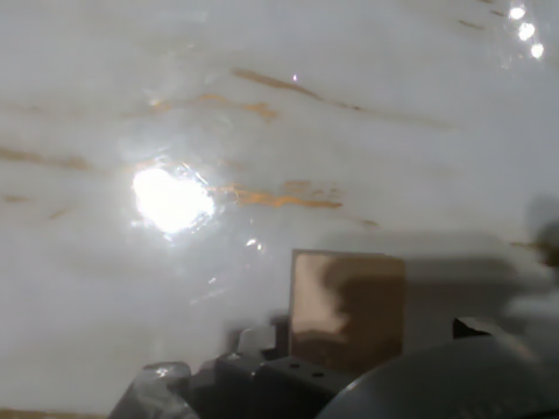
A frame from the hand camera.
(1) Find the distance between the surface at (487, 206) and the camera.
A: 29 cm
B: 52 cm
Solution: A: 29 cm
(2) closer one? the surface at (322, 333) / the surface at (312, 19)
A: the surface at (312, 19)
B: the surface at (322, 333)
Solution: B: the surface at (322, 333)
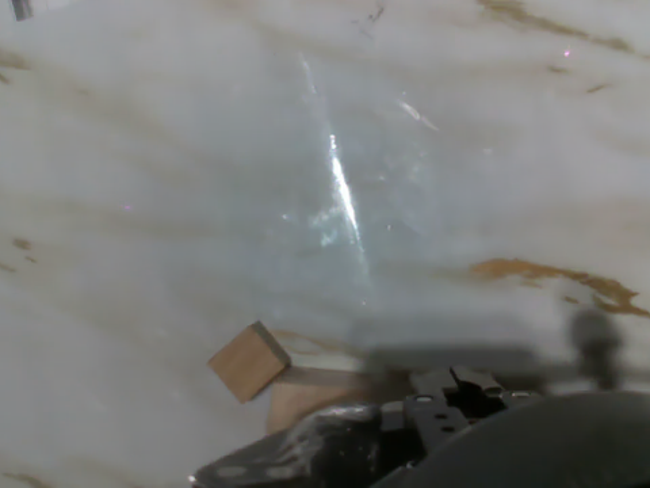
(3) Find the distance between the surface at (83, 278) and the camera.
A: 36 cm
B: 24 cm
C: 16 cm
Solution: A: 36 cm
